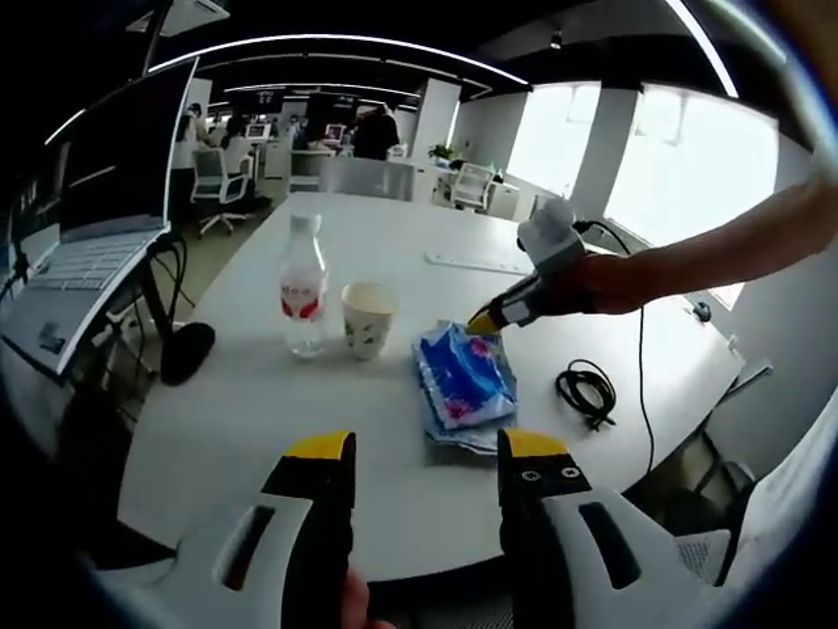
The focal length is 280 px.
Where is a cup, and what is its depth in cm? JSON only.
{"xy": [362, 321], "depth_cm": 30.6}
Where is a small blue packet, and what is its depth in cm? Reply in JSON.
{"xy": [466, 380], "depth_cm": 30.3}
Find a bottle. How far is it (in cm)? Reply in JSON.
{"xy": [304, 274], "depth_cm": 26.1}
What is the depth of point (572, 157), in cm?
293.5
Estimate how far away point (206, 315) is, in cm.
32.6
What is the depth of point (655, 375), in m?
0.456
